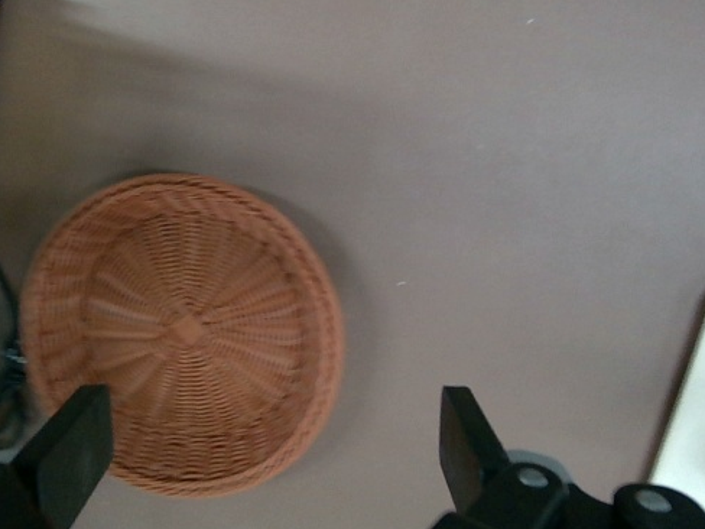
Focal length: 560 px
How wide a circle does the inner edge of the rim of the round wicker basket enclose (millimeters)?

273

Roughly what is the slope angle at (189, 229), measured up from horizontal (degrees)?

2

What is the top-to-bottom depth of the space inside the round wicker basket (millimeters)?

44

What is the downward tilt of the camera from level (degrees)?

79

